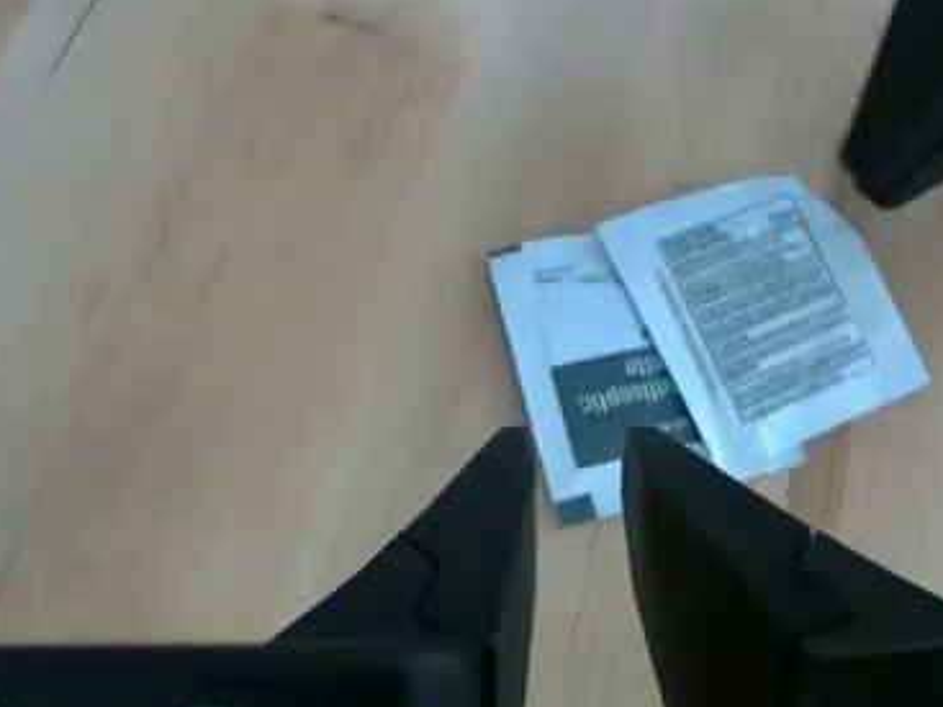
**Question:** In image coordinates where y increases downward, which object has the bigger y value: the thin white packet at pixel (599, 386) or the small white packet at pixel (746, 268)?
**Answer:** the thin white packet

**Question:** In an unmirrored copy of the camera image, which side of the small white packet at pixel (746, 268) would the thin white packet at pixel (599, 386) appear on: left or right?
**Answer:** left

